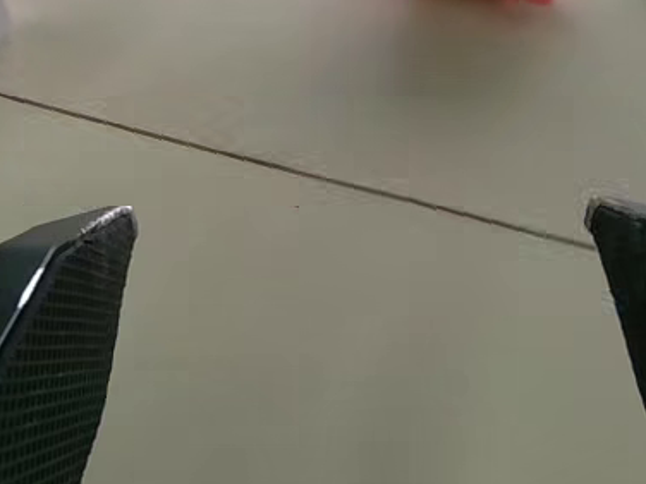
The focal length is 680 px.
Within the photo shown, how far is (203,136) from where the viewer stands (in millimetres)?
286

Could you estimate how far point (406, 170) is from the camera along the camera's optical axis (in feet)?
0.88

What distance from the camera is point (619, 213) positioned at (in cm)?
9.5

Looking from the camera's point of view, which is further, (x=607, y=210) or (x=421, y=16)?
(x=421, y=16)

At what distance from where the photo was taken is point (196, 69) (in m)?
0.31

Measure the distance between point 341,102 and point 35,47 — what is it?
167mm

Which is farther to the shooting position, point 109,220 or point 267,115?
point 267,115

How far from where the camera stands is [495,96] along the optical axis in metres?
0.29

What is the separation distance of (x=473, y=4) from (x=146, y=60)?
0.539ft

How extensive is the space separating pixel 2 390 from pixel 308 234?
0.635ft

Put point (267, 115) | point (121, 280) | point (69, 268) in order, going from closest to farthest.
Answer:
point (69, 268), point (121, 280), point (267, 115)

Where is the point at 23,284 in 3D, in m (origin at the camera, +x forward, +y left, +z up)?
(0.068, 0.030, -0.004)

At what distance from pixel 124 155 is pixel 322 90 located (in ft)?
0.30

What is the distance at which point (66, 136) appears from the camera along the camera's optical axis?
293 mm

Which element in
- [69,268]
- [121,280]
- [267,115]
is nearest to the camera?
[69,268]

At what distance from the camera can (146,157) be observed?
281 millimetres

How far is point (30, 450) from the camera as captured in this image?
6.5 cm

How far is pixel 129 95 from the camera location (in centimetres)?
30.6

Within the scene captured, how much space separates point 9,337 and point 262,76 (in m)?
0.26

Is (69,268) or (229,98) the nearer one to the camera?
(69,268)

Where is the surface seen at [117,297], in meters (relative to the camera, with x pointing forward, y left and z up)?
(0.093, 0.028, -0.008)

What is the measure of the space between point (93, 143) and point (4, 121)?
0.05 meters

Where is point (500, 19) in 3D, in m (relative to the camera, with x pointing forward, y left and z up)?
(0.320, -0.086, 0.108)
